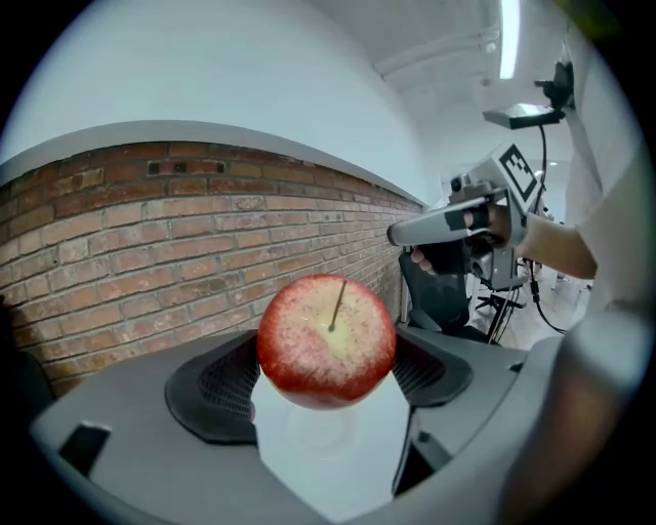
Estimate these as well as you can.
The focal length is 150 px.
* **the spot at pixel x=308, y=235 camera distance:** 63 centimeters
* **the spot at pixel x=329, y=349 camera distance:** 5 centimeters
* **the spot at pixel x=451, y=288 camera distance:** 88 centimeters
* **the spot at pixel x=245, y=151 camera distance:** 41 centimeters
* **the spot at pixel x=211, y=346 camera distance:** 5 centimeters
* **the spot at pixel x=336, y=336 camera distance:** 6 centimeters
